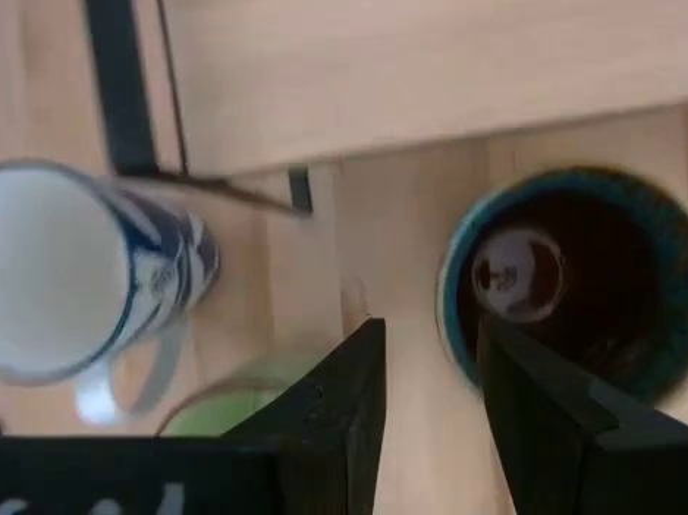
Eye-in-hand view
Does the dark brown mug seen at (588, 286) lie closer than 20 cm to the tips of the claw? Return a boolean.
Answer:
true
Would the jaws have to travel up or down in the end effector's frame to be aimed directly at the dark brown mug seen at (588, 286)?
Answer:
down
